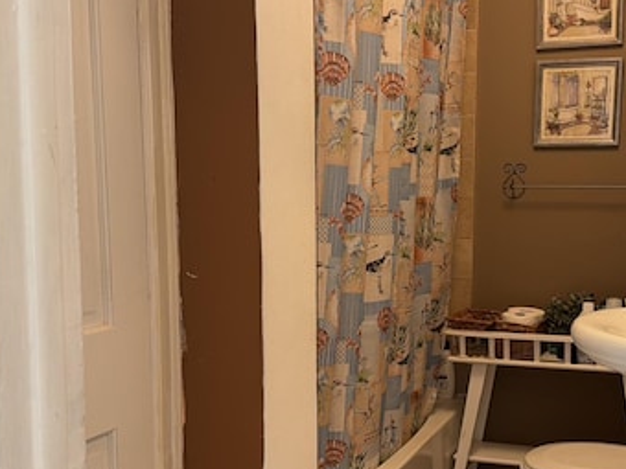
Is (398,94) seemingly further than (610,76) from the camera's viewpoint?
No

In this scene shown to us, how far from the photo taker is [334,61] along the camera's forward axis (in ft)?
6.93

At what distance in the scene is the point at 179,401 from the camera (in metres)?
1.63

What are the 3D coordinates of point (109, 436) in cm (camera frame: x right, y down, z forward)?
(-34, 34, 145)

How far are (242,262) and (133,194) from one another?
9.1 inches

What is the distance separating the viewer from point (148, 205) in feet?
5.16

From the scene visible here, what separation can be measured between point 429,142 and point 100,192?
1.59 metres

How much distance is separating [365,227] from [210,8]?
2.91 ft

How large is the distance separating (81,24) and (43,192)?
735 mm

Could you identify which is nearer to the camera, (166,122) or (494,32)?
(166,122)

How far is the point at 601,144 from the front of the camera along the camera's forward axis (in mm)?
3021

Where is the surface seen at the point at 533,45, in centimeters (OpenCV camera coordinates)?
(80, -69, 312)

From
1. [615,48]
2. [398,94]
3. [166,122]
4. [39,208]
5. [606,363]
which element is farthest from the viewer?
[615,48]

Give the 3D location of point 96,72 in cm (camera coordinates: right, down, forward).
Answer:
(-34, -26, 143)

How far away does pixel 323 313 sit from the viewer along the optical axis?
2136 millimetres

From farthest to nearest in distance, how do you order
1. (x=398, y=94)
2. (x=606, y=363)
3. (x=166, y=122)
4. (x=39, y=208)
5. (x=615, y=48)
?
(x=615, y=48) > (x=398, y=94) > (x=166, y=122) > (x=606, y=363) > (x=39, y=208)

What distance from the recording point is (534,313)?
2981 millimetres

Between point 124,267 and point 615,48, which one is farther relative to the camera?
point 615,48

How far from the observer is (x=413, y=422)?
2.82 m

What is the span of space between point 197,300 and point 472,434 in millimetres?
1725

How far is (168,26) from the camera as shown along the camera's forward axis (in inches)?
63.4

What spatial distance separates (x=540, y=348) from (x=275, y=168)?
1.54 m

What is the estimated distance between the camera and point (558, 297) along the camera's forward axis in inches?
122
